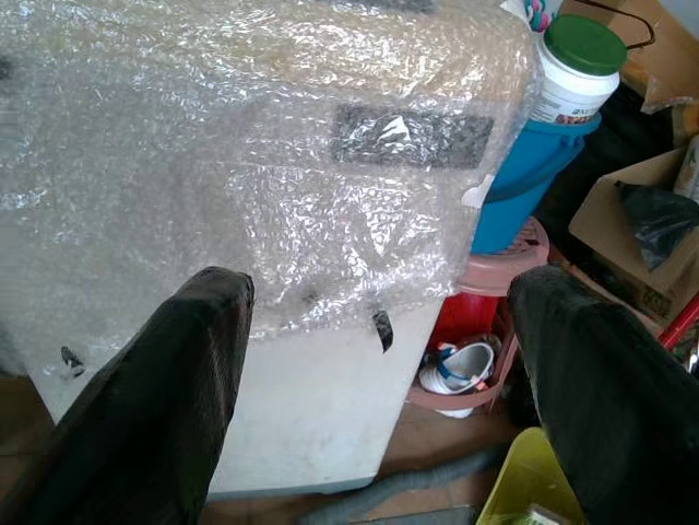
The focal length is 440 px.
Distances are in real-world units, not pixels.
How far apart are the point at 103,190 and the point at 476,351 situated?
0.781m

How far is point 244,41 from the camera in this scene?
0.295m

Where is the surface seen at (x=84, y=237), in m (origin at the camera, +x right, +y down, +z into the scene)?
(-0.206, -0.014, 0.340)

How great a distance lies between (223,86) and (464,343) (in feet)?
2.486

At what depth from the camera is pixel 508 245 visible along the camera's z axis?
0.772 meters

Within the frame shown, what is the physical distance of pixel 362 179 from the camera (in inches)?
14.22

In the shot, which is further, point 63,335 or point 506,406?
point 506,406

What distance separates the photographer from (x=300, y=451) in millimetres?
683

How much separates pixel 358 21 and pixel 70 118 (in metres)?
0.209

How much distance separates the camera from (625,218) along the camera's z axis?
31.56 inches

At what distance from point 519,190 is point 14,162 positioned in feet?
1.866

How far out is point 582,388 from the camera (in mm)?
73

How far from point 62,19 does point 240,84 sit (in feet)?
0.361

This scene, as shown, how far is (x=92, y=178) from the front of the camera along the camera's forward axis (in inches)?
12.54

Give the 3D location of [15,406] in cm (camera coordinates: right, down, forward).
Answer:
(-65.8, 29.5, 86.5)

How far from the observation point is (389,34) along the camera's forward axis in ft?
1.039

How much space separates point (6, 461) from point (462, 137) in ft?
3.160

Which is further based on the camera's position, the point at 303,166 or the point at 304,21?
the point at 303,166

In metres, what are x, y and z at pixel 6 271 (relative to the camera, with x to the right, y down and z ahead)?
(-0.283, 0.013, 0.361)

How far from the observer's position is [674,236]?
0.736 metres

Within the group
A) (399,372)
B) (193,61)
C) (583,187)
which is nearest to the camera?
(193,61)

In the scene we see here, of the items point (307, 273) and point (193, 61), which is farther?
point (307, 273)

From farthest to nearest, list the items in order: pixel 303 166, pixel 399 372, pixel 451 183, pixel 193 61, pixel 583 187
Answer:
pixel 583 187 → pixel 399 372 → pixel 451 183 → pixel 303 166 → pixel 193 61
